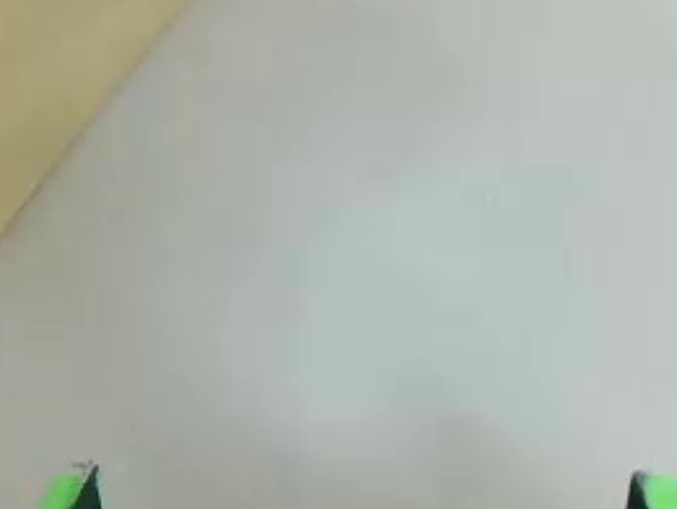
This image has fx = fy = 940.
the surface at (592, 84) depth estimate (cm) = 27.3
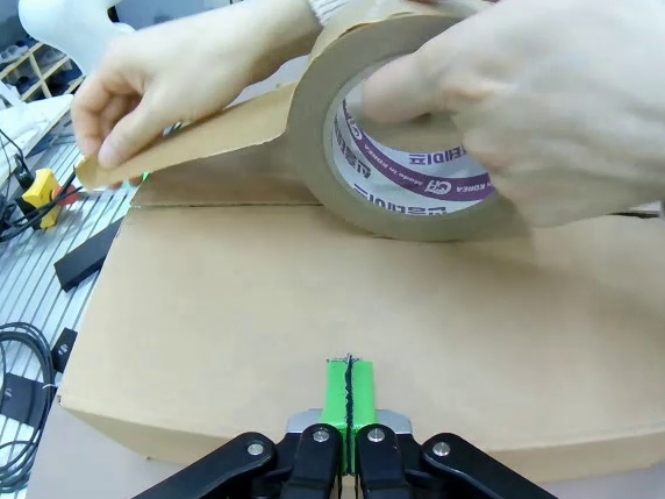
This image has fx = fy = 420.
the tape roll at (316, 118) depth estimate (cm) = 17.3
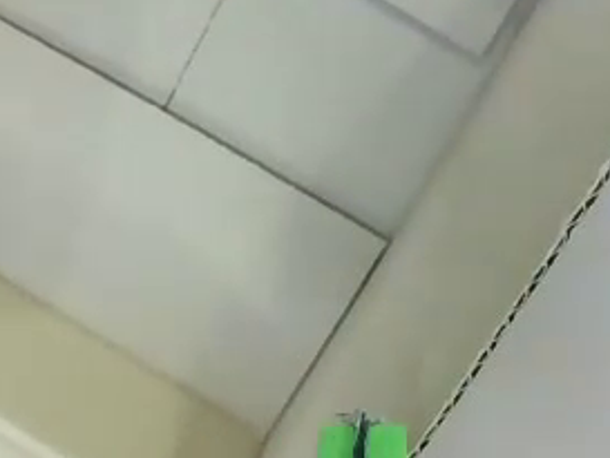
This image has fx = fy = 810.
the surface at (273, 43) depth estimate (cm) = 35.9
